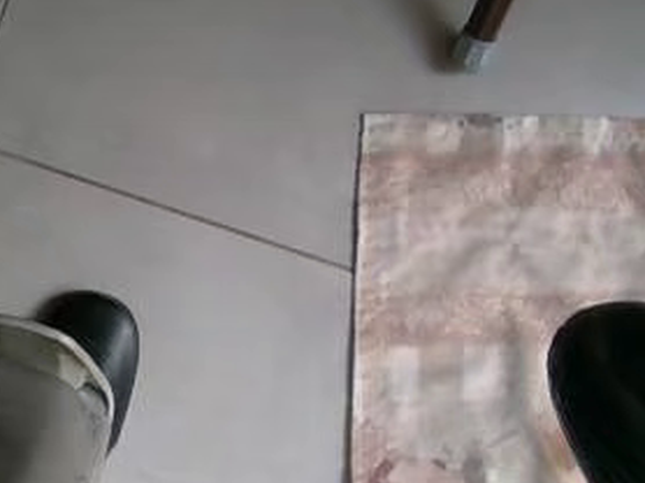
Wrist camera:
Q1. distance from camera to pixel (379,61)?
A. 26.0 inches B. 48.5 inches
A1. A

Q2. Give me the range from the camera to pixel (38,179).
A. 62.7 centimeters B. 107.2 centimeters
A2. A

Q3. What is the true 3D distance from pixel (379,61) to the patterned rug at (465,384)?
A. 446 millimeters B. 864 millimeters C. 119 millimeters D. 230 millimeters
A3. D

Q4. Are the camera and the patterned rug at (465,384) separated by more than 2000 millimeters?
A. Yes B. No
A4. B

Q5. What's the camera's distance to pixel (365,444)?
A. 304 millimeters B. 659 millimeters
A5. B

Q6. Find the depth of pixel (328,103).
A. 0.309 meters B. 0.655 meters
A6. B

